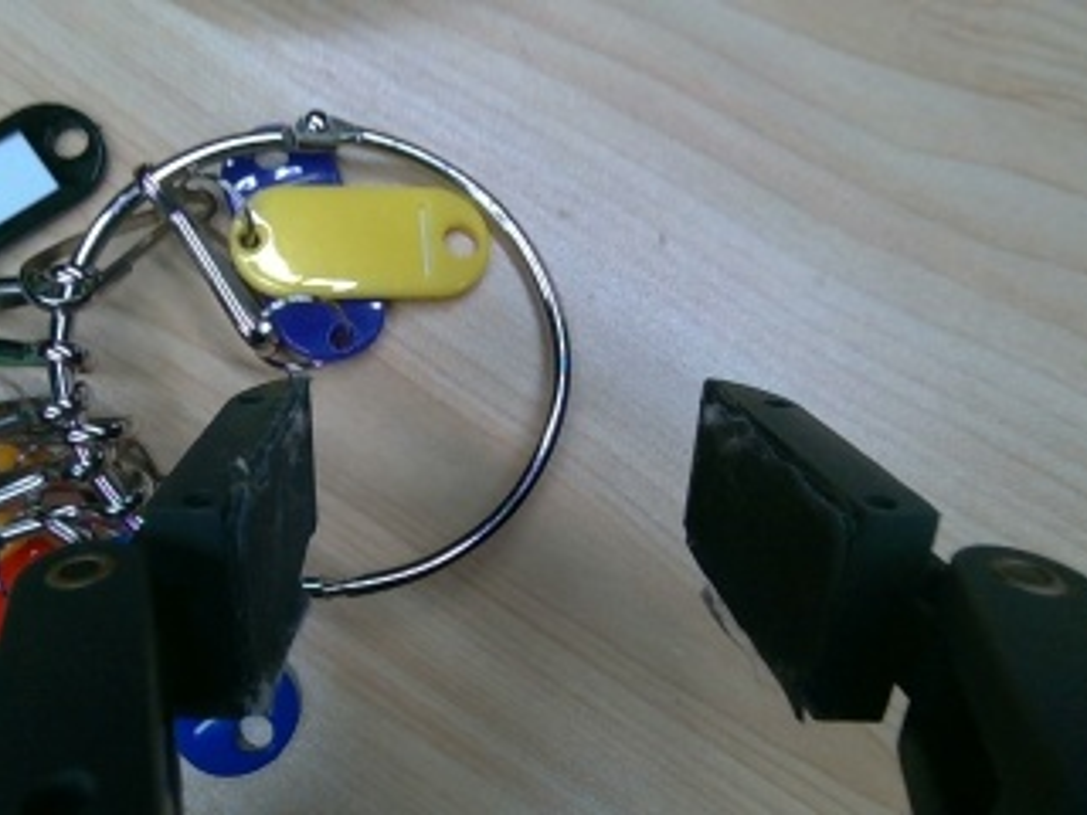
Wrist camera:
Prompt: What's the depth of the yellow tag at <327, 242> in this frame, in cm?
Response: about 13.4 centimeters

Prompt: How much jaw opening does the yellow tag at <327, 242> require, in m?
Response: about 0.020 meters

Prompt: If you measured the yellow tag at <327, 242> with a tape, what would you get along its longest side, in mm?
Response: about 48 millimeters

